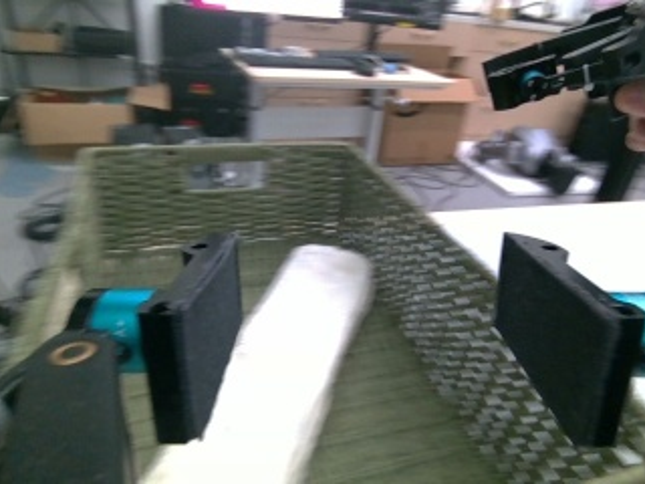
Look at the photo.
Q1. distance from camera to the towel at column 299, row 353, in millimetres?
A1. 333 millimetres

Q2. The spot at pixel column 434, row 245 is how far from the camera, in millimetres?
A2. 324 millimetres

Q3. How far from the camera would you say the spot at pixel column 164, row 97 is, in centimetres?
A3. 249.8 centimetres

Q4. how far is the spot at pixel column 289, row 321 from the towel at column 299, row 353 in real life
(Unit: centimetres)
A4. 3.7 centimetres

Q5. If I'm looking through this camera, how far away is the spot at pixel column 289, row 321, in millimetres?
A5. 363 millimetres

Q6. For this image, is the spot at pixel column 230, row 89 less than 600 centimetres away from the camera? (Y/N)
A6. Y

